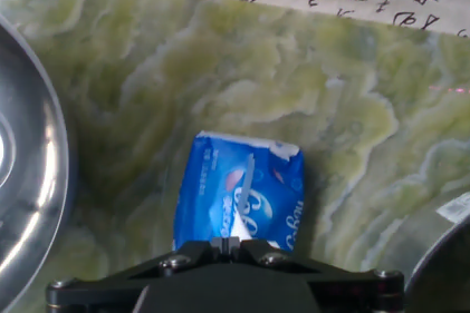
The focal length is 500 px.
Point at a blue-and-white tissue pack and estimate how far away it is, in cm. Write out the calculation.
Position in the image: (239, 201)
Endpoints: (181, 189), (302, 204)
Size in pixels = √((302 − 181)² + (204 − 189)²) = 122 px
True size ≈ 10.5 cm
Depth = focal length × true size ÷ size in pixels = 500 × 10.5 ÷ 122 = 43.0 cm
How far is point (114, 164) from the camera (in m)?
0.464
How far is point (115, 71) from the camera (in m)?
0.464
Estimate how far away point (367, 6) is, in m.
0.456
